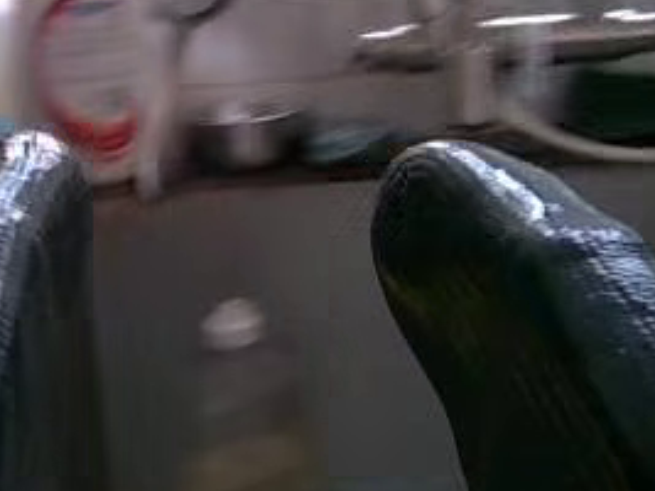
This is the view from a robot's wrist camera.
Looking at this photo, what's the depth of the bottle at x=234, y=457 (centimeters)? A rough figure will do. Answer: ~56 cm.
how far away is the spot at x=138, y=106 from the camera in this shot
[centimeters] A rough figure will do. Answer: ~59 cm.
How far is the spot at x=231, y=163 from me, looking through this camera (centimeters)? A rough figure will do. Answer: ~60 cm.
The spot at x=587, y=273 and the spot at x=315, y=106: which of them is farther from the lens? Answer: The spot at x=315, y=106.
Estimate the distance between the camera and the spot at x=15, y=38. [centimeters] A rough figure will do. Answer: ~58 cm.
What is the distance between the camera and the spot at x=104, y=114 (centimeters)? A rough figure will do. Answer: ~59 cm.
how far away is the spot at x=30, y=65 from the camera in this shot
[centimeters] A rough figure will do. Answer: ~58 cm.
